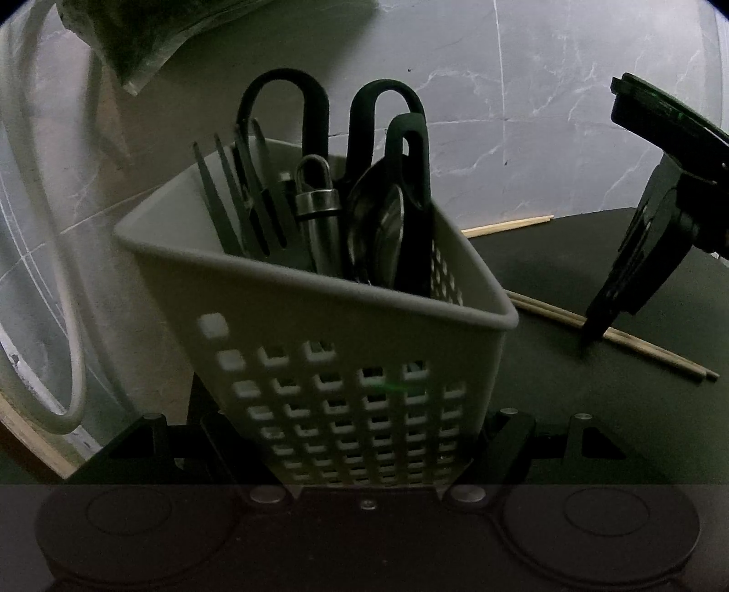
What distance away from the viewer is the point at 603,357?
0.719ft

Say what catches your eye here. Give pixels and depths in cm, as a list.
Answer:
- utensil basket [319, 328]: 6.8 cm

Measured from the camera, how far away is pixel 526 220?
40.6 centimetres

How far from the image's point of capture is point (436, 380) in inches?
3.00

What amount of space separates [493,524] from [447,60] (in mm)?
396

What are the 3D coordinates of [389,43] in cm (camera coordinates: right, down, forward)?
(2.1, -27.1, 26.6)

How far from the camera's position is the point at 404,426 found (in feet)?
0.283

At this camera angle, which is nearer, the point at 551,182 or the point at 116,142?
the point at 116,142

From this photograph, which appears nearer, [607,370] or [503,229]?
[607,370]

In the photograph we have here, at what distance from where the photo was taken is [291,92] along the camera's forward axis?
0.275 metres

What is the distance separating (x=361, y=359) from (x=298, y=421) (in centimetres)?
2.8

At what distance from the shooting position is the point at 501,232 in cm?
39.5

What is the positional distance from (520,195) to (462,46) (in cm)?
21.2

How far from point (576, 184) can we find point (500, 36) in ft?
0.827

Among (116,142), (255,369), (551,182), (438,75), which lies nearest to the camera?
(255,369)

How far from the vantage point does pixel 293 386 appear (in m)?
0.080

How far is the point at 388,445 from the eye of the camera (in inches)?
3.57

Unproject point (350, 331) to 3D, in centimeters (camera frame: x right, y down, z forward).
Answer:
(-0.4, 0.4, 6.8)
